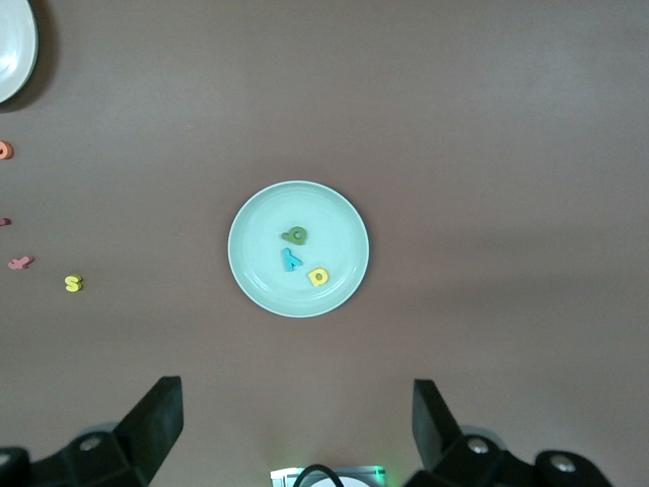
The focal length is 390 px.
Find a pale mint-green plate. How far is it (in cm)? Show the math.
Pixel: (335, 248)
Edge pixels: (228, 249), (368, 249)
Apparent span = 368 - 228 = 140 px
Real span ≈ 19.9 cm
Depth = focal length * real span / apparent span = 390 * 19.9 / 140 = 55.4 cm
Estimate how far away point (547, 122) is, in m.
0.533
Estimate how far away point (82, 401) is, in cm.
64.2
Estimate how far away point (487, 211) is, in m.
0.563
